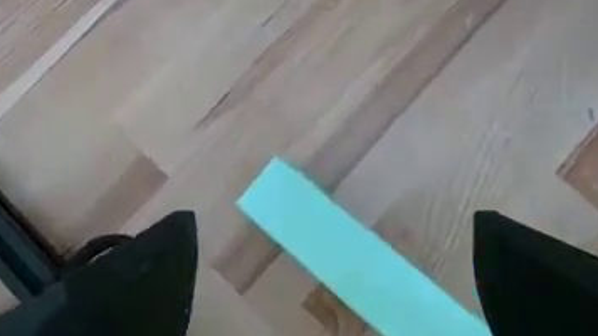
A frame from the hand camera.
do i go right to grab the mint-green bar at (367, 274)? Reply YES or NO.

YES

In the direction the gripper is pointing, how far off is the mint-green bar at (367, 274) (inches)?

3.1

